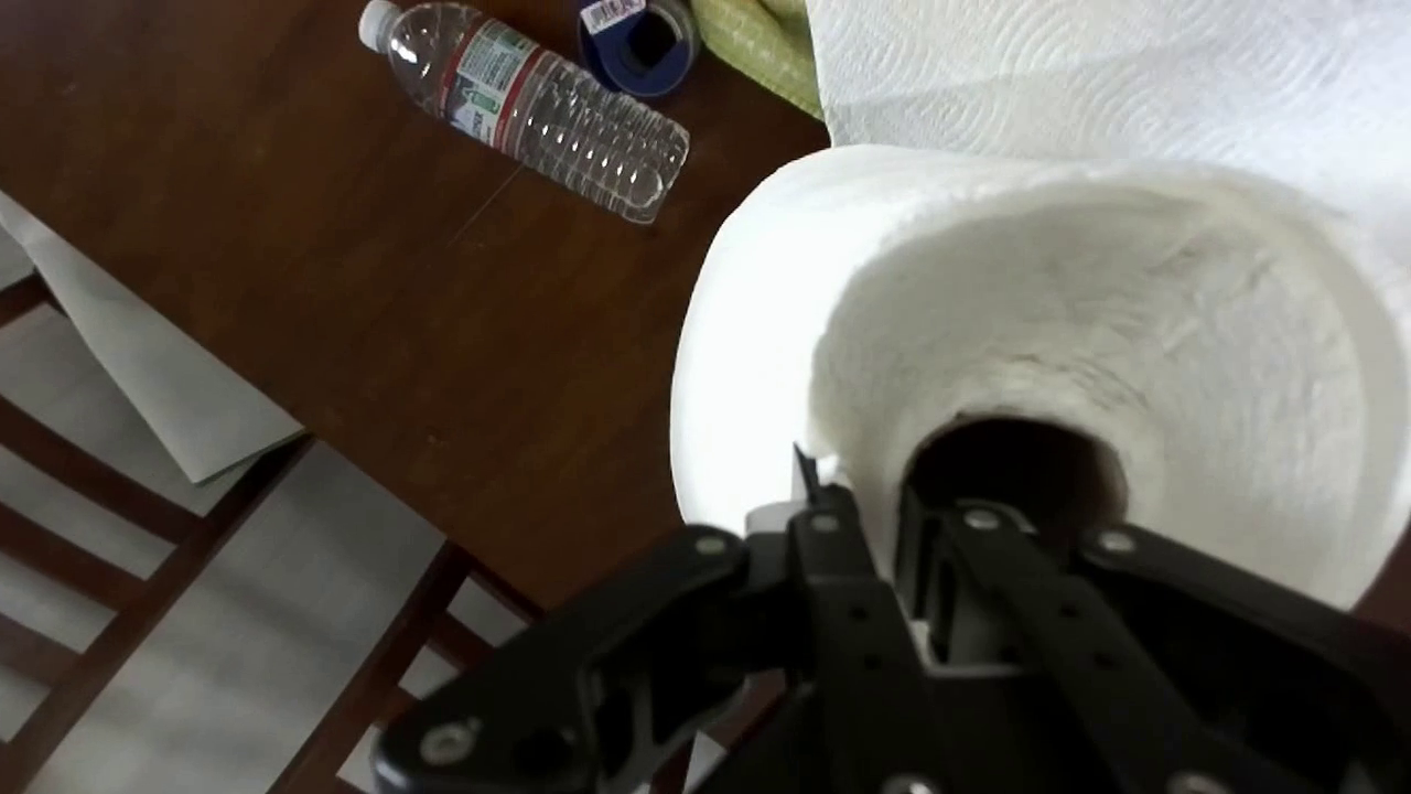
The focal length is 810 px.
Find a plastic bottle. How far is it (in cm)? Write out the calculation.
Pixel: (551, 110)
Edge pixels: (491, 147), (545, 50)
Apparent size = √((545 − 491)² + (147 − 50)²) = 111 px
True size ≈ 6.5 cm
Depth = focal length × true size / apparent size = 810 × 6.5 / 111 = 47.4 cm
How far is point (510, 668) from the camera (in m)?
0.094
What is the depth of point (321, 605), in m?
1.182
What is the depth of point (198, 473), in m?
0.928
